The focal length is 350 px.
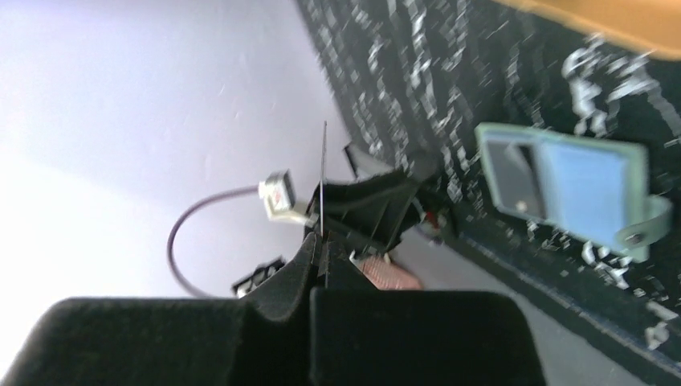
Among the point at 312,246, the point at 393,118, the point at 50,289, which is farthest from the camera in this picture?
the point at 50,289

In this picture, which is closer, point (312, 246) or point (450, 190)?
point (312, 246)

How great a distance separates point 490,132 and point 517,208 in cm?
8.8

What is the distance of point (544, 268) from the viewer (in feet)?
1.346

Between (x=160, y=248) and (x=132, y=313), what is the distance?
86.1cm

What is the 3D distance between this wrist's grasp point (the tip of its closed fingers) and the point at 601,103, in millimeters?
234

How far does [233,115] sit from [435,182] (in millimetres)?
461

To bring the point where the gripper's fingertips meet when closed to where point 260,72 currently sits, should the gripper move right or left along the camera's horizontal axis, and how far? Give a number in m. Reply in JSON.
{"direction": "left", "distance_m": 0.165}

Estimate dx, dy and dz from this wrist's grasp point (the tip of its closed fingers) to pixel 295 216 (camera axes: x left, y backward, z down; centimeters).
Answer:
(4.7, -26.9, 0.6)

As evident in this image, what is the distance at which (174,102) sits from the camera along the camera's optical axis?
0.703 m

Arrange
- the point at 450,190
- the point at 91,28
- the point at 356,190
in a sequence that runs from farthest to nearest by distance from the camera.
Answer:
the point at 91,28
the point at 450,190
the point at 356,190

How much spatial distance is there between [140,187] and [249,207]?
0.767 ft

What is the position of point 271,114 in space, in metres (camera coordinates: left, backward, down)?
(0.158, -0.785, -0.185)

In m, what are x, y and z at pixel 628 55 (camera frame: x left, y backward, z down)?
(-0.181, -0.216, -0.089)

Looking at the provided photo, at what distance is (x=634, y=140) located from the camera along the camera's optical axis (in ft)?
0.788

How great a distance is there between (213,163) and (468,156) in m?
0.560

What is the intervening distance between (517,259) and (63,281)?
0.877 metres

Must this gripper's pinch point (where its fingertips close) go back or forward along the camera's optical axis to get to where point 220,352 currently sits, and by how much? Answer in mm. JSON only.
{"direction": "back", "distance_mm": 118}

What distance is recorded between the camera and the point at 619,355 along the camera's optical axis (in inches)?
14.33

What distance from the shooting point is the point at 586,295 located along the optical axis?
0.368 meters

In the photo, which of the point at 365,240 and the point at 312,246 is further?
the point at 365,240

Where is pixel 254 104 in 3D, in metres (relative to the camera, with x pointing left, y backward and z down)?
(0.189, -0.765, -0.201)

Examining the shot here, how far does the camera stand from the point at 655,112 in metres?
0.220

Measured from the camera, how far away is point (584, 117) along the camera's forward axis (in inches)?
10.43

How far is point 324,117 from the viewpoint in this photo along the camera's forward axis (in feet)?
2.752

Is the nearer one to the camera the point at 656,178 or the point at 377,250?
the point at 656,178

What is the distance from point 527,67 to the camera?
0.944 feet
